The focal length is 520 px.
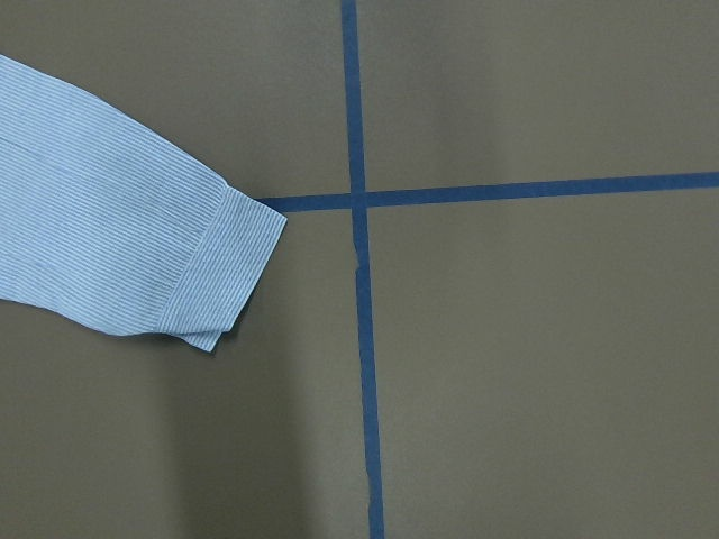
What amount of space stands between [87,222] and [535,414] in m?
0.319

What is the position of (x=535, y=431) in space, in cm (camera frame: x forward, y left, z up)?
(34.3, -11.5, -10.8)

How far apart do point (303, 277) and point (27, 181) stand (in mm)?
190

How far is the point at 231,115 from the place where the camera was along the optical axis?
0.336m

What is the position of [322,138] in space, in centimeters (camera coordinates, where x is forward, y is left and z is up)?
(33.7, 2.5, 8.4)

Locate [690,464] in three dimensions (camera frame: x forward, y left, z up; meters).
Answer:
(0.344, -0.219, -0.131)

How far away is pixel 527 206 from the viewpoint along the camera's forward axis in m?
0.339

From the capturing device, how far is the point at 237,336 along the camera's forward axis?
34.0 centimetres

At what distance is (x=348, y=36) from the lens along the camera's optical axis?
33.5 cm

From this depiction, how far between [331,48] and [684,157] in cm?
24.1

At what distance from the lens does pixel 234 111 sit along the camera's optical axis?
13.24 inches

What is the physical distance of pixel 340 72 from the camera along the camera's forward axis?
1.102 feet

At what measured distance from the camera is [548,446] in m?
0.343

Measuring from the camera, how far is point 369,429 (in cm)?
34.2

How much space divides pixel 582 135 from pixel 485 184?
7.1 cm

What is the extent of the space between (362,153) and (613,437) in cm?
25.0

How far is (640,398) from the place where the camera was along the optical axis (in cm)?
34.3

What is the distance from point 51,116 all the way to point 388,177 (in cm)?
22.1
